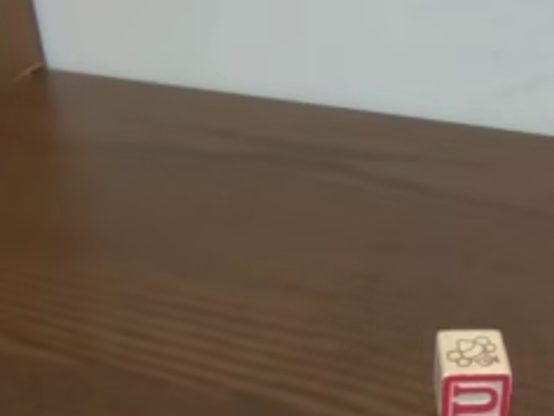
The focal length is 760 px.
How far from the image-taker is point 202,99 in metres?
0.681

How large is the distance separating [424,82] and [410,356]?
309 mm

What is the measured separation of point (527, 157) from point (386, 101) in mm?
136

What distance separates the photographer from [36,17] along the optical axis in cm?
74.1

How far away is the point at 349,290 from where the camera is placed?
417mm

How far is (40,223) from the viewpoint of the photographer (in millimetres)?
504

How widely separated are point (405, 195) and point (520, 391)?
0.658 feet

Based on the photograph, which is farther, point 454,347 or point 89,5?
point 89,5

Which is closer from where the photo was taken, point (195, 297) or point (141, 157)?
point (195, 297)

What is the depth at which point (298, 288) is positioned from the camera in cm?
42.2

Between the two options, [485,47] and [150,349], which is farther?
[485,47]

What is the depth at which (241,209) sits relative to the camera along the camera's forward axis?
508mm

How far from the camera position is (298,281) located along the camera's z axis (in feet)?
1.409

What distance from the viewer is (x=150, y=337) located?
395mm

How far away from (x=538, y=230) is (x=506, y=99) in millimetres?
164

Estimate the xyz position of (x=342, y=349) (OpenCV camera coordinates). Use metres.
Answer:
(0.033, 0.070, 0.375)

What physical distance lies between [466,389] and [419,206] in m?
0.199

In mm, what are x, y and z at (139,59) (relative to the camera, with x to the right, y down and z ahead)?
(-118, -131, 719)

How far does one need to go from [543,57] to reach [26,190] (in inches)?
15.01

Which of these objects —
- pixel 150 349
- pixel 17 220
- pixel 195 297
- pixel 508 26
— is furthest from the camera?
pixel 508 26

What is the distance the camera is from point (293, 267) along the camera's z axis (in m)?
0.442

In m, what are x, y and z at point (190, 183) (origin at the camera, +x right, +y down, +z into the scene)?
(-0.056, -0.016, 0.542)

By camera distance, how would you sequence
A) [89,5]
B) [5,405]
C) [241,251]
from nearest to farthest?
[5,405] < [241,251] < [89,5]
